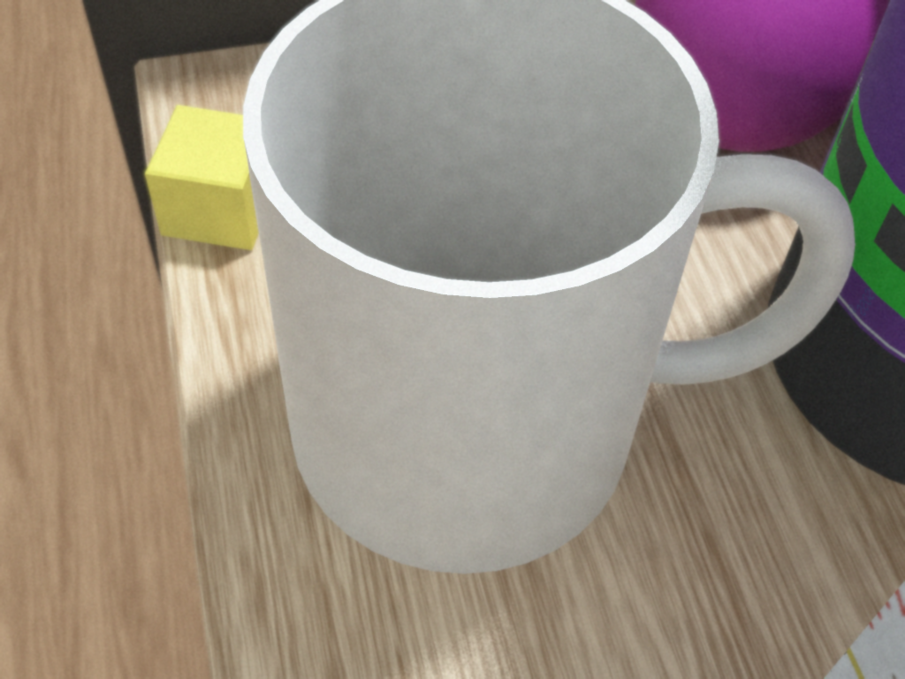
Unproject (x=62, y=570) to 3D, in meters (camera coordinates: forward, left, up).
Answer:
(1.016, 0.337, -0.199)

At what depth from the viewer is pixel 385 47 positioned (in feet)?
0.776

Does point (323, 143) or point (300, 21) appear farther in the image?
point (323, 143)

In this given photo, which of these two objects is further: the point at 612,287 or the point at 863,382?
the point at 863,382

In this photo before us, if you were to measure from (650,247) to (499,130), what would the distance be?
82mm

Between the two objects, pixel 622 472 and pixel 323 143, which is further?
pixel 622 472

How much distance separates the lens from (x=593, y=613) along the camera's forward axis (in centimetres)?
25.9

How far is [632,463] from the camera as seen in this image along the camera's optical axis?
0.923 feet

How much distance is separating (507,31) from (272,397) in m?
0.107

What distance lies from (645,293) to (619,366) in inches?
0.79

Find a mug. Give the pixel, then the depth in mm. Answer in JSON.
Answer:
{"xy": [496, 193], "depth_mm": 277}

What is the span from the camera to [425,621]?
25.7 centimetres

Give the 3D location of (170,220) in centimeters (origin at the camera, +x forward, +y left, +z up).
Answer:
(31.1, 7.5, 3.1)

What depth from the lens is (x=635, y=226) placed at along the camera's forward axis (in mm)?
252

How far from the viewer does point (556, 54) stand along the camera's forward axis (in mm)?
239

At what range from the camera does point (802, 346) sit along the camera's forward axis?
0.282 metres

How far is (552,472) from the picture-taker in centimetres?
23.3

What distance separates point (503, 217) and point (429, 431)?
84mm
